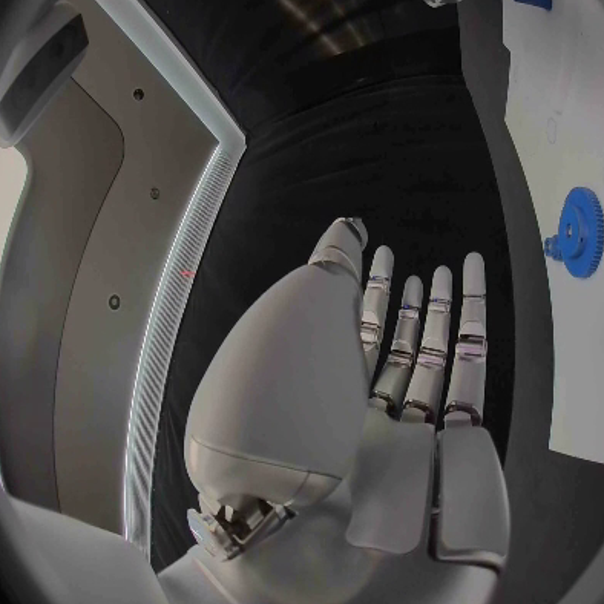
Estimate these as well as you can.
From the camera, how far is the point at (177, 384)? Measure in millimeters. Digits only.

1152

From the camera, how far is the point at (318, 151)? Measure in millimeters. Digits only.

958

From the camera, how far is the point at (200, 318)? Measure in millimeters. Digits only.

1169

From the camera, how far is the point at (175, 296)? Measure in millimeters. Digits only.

1278

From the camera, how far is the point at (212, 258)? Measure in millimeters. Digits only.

1278

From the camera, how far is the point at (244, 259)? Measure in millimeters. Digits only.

1053

